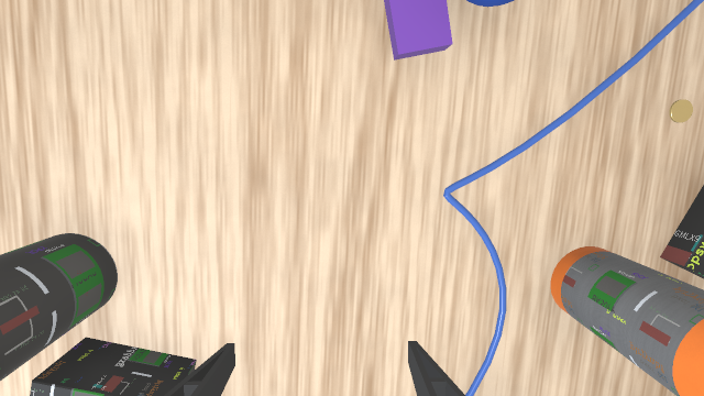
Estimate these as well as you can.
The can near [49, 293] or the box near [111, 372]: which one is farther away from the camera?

I'd go with the box.

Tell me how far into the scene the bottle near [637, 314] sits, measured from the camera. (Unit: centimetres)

Maybe 23.5 centimetres.

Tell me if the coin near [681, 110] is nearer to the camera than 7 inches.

No.

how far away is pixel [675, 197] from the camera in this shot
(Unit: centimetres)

About 31.8 centimetres.

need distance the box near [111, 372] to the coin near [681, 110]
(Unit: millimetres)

It comes to 482 millimetres.

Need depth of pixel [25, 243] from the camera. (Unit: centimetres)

29.8 centimetres.

